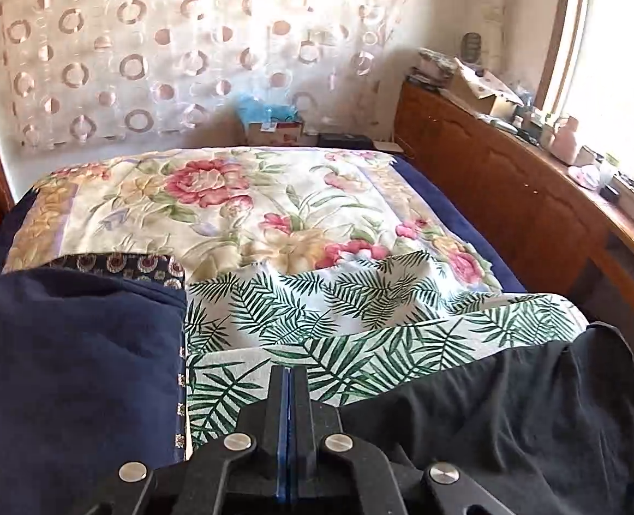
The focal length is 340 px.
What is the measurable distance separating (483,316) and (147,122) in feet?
5.521

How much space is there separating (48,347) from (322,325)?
1.517 ft

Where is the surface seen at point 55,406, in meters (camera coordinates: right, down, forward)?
(-0.116, 0.064, 0.106)

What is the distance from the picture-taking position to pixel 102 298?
0.149 meters

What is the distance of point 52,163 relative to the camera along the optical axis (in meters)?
1.332

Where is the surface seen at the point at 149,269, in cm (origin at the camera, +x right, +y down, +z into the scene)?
(-10.6, 0.6, 19.6)

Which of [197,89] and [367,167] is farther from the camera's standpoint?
[197,89]

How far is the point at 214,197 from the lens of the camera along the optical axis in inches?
33.99

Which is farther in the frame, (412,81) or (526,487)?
(412,81)

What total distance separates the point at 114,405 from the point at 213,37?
1671 millimetres

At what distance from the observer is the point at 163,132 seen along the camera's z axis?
1.511 metres

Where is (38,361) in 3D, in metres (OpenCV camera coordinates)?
(-0.134, 0.047, 0.116)

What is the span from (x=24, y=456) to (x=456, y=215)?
3.638ft

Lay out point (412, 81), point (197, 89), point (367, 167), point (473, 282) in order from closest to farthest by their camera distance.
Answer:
point (473, 282) → point (367, 167) → point (197, 89) → point (412, 81)

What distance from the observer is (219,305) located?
54.8 centimetres

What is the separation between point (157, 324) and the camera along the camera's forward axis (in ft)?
0.514

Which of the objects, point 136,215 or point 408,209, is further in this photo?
point 408,209

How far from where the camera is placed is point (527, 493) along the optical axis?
0.172 meters

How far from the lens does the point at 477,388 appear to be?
0.787ft

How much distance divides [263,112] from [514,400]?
161.5cm

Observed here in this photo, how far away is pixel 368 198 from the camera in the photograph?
979 mm

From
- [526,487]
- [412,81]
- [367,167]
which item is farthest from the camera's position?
[412,81]

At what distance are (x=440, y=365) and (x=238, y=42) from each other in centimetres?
164.8
